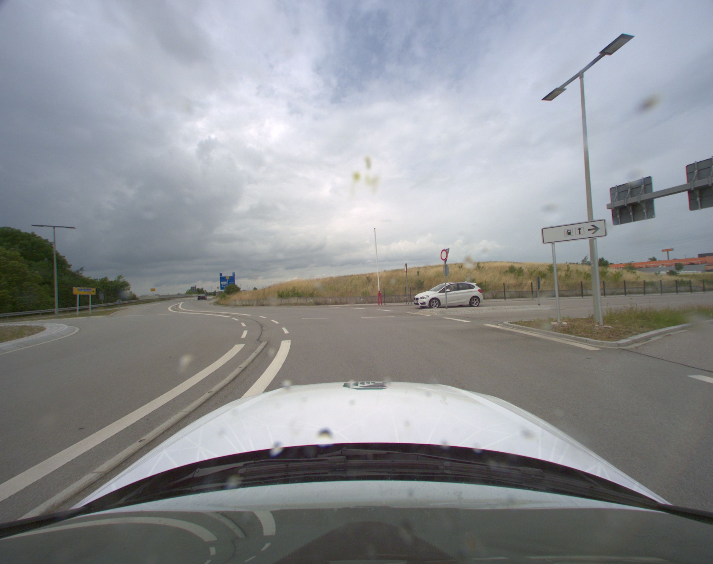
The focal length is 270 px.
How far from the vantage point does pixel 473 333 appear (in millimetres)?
7872

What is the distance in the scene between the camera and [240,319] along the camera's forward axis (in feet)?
51.2

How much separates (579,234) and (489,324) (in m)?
3.74

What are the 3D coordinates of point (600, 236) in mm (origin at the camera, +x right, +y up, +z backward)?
(6694, 1199, -7475)

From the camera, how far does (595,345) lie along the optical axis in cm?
593

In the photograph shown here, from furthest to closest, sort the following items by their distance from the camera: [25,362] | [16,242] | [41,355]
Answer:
[16,242], [41,355], [25,362]

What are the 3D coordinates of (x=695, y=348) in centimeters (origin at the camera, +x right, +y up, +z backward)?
(682, -137, -545)

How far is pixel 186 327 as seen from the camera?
39.2ft

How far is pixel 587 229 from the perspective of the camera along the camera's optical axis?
7626mm

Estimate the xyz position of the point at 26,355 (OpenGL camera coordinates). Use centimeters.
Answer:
(-895, -199, -712)

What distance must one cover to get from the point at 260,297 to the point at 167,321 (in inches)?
755

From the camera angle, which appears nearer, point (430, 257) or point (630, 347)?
point (630, 347)

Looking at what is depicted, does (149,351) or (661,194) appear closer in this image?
(149,351)

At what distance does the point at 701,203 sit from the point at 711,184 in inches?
54.6

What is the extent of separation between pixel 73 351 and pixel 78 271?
61.9 metres

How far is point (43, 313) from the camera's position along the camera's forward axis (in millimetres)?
32290

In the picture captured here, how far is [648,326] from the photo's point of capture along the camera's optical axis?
7.59m

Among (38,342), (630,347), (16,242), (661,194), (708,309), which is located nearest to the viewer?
(630,347)

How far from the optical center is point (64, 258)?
48.0 meters

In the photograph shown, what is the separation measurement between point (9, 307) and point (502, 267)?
205 ft

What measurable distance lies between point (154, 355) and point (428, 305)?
1298 centimetres

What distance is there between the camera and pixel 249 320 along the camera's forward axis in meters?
13.6

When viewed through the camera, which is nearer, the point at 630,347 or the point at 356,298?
the point at 630,347
